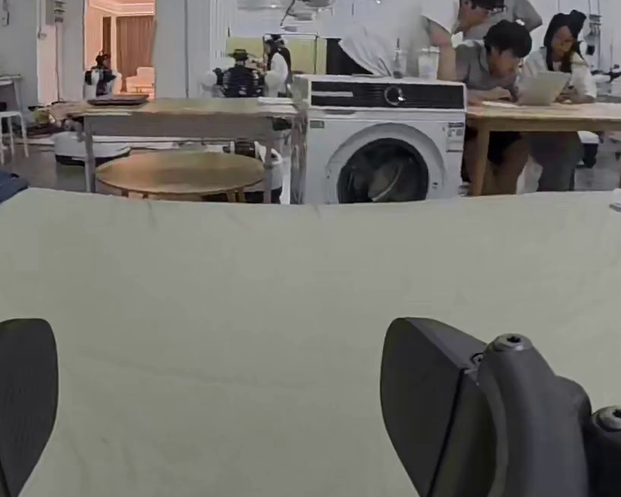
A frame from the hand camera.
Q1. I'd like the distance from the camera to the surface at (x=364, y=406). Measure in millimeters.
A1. The depth is 423 mm.

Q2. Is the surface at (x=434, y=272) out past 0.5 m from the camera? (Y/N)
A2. Y

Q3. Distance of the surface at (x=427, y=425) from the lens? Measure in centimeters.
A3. About 11.6 cm from the camera.

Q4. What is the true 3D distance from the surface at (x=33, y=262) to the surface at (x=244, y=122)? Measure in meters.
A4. About 1.075 m, straight-line.

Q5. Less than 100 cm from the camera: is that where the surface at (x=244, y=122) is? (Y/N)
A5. N

